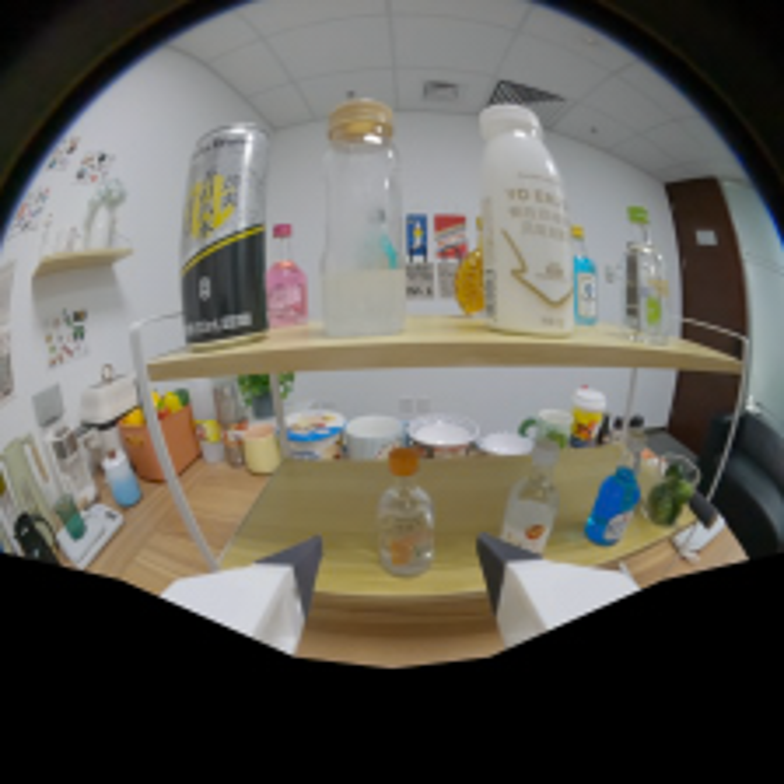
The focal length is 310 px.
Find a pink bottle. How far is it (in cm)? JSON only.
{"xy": [288, 285], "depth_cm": 24.3}
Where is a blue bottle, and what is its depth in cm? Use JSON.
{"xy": [617, 495], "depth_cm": 17.8}
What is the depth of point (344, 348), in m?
0.128
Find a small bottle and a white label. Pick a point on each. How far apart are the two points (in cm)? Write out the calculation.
Small bottle: at (404, 519), depth ≈ 18.0 cm
White label: at (530, 523), depth ≈ 17.7 cm
Difference in the image plane ≈ 8.5 cm
Depth difference = 18.0 - 17.7 = 0.3 cm
Total distance = √(difference in the image plane² + depth difference²) = √(8.5² + 0.3²) = 8.5 cm
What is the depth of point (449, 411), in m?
2.081
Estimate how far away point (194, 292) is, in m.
0.132
